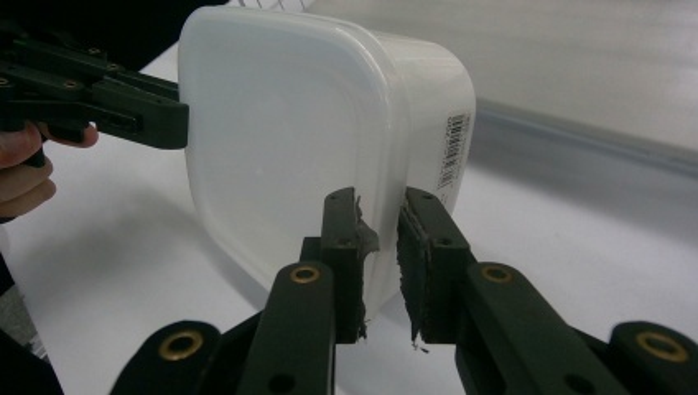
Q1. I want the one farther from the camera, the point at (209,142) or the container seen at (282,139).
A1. Probably the point at (209,142).

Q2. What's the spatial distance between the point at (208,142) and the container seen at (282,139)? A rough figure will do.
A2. They're about 55 millimetres apart.

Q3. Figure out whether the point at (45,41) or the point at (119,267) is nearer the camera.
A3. The point at (45,41).

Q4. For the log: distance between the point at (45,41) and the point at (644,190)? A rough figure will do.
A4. I'd say 326 millimetres.

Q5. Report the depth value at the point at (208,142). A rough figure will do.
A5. Roughly 182 millimetres from the viewpoint.

